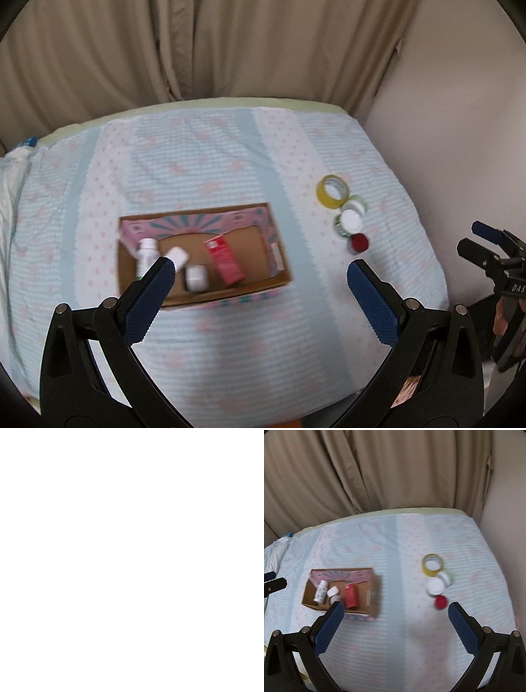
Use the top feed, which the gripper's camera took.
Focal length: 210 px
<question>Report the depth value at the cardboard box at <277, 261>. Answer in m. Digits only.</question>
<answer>0.387</answer>
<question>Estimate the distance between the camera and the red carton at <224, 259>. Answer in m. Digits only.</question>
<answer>0.393</answer>
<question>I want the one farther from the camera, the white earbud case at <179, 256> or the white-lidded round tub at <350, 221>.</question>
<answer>white-lidded round tub</answer>
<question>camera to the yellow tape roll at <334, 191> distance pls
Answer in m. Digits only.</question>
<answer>0.574</answer>
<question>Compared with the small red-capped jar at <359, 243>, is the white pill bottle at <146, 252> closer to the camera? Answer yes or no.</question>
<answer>Yes</answer>
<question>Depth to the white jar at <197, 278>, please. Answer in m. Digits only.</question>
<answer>0.360</answer>
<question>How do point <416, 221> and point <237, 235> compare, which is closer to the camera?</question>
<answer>point <237, 235></answer>
